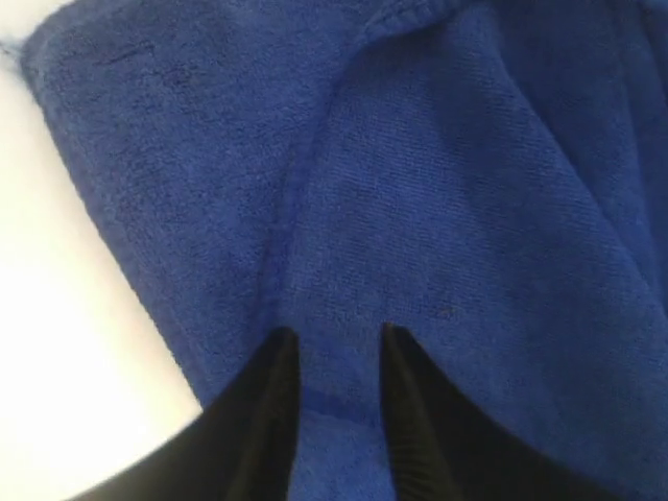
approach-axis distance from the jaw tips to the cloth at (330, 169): 0.042 metres
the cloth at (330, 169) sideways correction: left 0.002 metres
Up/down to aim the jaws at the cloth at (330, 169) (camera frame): up
